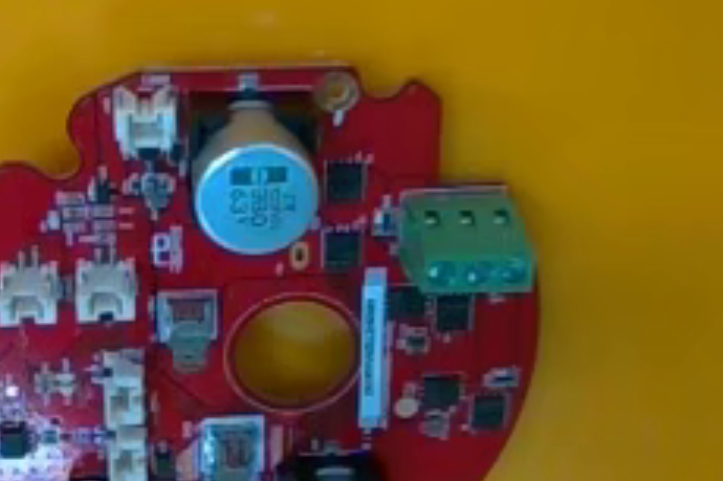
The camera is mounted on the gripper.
If the green plastic terminal block at (438, 240) shifted slightly right in the frame, would the horizontal distance between the green plastic terminal block at (438, 240) and the silver capacitor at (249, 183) shrink? No.
If the green plastic terminal block at (438, 240) and the silver capacitor traded places, would the green plastic terminal block at (438, 240) then be on the right or left of the silver capacitor in the photo? Left.
